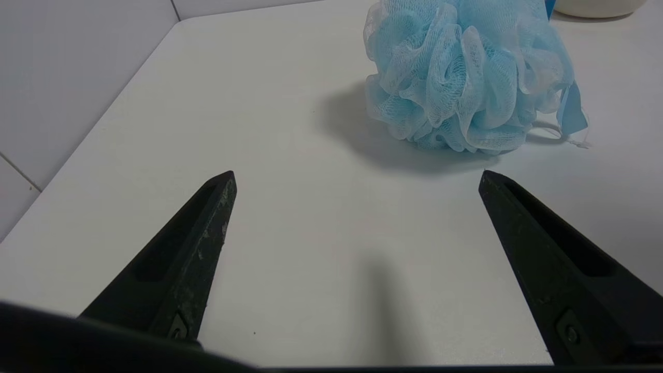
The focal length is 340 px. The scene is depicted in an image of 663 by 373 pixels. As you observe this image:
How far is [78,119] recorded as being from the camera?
0.328 metres

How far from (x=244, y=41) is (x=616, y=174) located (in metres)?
0.418

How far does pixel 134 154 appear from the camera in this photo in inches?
11.79

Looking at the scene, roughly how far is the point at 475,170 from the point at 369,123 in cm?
9.7

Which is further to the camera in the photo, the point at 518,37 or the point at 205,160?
the point at 205,160

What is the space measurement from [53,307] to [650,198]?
1.239ft

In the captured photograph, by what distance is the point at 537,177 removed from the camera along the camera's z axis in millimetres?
229

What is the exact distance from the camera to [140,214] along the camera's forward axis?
0.248 meters

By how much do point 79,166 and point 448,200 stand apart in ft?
1.035

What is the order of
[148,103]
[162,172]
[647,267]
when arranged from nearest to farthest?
[647,267] < [162,172] < [148,103]

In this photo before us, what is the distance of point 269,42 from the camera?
0.434 m

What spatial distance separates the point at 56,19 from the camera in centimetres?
31.2

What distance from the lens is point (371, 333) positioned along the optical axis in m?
0.172

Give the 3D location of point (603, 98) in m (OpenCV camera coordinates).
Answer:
(0.234, -0.073, 0.281)

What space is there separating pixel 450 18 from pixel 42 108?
33.8 centimetres

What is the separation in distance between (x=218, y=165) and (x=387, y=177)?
0.452ft

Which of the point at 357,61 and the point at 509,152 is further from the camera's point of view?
the point at 357,61

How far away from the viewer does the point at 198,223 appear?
90 millimetres

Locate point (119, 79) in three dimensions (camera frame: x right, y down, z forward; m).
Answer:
(-0.245, -0.123, 0.390)

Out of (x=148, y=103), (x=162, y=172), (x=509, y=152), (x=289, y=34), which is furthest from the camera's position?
(x=289, y=34)

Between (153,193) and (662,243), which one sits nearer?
(662,243)

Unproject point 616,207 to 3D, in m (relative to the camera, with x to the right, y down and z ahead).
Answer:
(0.179, 0.015, 0.206)

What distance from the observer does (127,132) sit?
326mm
